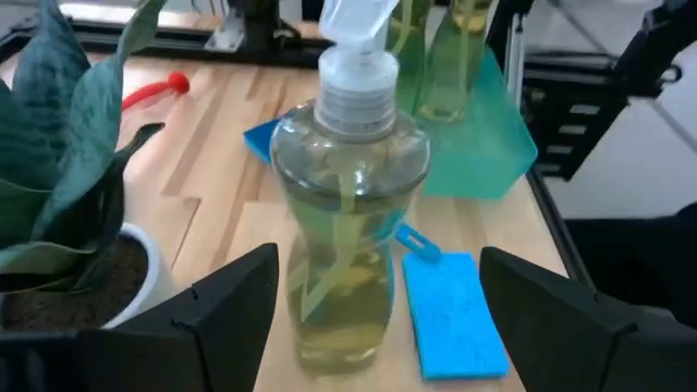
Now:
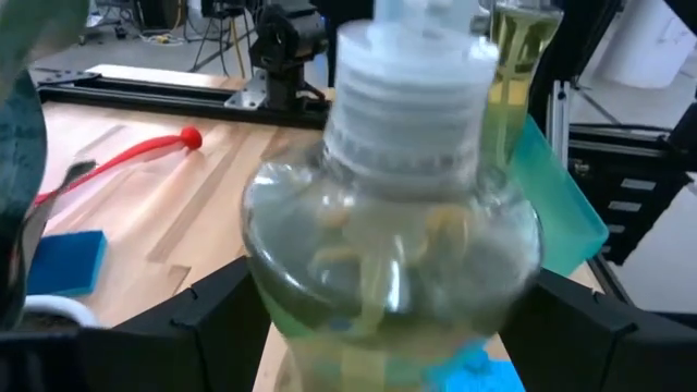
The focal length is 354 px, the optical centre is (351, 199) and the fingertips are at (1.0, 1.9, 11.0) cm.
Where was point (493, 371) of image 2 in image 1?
[443, 260]
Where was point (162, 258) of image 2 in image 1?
[176, 192]
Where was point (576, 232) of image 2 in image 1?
[516, 154]
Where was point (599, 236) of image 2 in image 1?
[531, 158]
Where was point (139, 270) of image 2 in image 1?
[158, 203]
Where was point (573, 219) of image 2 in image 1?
[514, 143]
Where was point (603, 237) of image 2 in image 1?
[534, 158]
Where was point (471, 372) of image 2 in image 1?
[426, 262]
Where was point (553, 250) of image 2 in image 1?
[495, 170]
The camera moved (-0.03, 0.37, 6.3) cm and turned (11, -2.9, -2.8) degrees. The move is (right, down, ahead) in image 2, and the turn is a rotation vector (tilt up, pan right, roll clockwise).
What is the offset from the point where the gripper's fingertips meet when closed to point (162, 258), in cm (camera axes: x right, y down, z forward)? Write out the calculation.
Same point in image 1: (176, 192)
Lens distortion: small
Without the rotation = (176, 192) rotated by (-11, 2.9, 2.8) degrees = (195, 252)
Shift in x = 195 - 162 = 33 px
Pixels from centre = 195 - 351 = -156 px
Depth = (focal length × move right - pixels from centre × move ahead) / shift = (354 × (-0.03) - (-156) × 6.3) / 33 = (-10.62 - (-982.8)) / 33 = 972.18 / 33 = 29.5 cm
Right of the camera ≈ -15.9 cm
Down from the camera ≈ 5.0 cm
From the fingertips = (right, down, depth) - fingertips = (-15.9, 5.0, 29.5) - (1.0, 1.9, 11.0) = (-16.9, 3.1, 18.5) cm
Would closing now pinch that exact spot? no
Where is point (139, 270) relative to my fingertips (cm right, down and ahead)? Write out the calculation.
Same point in image 1: (158, 203)
Lens distortion: small
Without the rotation = (158, 203) rotated by (-11, 2.9, 2.8) degrees = (176, 262)
Shift in x = 176 - 139 = 37 px
Pixels from centre = 176 - 351 = -175 px
Depth = (focal length × move right - pixels from centre × move ahead) / shift = (354 × (-0.03) - (-175) × 6.3) / 37 = (-10.62 - (-1102.5)) / 37 = 1091.88 / 37 = 29.5 cm
Right of the camera ≈ -17.8 cm
Down from the camera ≈ 6.0 cm
From the fingertips = (right, down, depth) - fingertips = (-17.8, 6.0, 29.5) - (1.0, 1.9, 11.0) = (-18.8, 4.1, 18.5) cm
Would closing now pinch that exact spot? no
